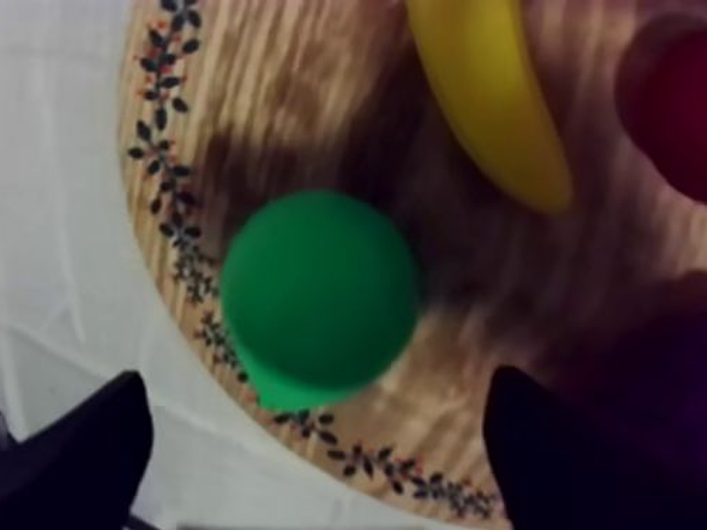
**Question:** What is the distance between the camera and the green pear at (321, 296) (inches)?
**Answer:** 6.0 in from the camera.

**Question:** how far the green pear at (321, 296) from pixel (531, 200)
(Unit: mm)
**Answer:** About 68 mm apart.

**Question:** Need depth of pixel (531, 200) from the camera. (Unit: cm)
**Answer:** I'd estimate 15.7 cm.

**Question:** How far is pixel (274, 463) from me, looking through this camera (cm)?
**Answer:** That's 26.1 cm.

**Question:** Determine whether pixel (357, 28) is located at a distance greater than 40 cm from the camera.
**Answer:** No.

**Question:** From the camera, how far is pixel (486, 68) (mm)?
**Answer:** It's 134 mm away.

